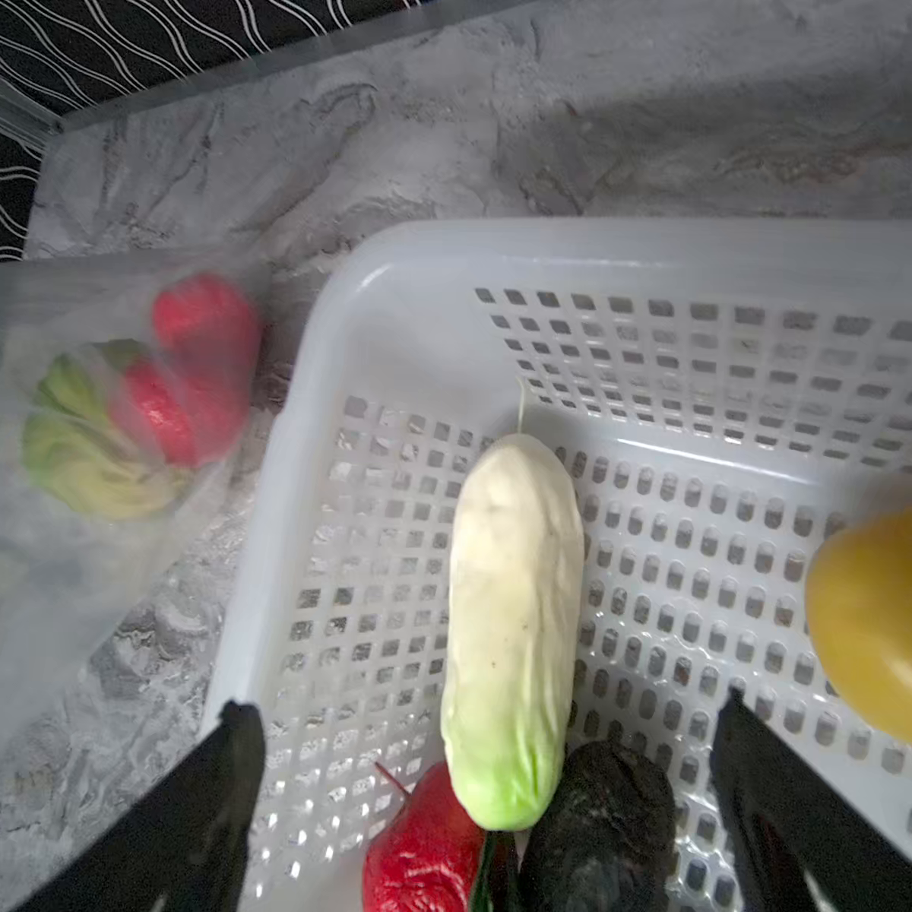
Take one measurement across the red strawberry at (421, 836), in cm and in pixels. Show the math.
True size ≈ 4.0 cm
Opposite edges: (377, 836), (486, 836)
Size in the image = 486 - 377 = 109 px
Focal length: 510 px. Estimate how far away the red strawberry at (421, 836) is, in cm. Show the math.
Depth = focal length * true size / size in the image = 510 * 4.0 / 109 = 18.7 cm
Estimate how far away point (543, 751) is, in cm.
16.9
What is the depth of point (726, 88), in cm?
22.0
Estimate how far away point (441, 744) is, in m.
0.226
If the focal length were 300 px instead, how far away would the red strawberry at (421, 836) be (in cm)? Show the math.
Depth = focal length * true size / size in the image = 300 * 4.0 / 109 = 11.0 cm
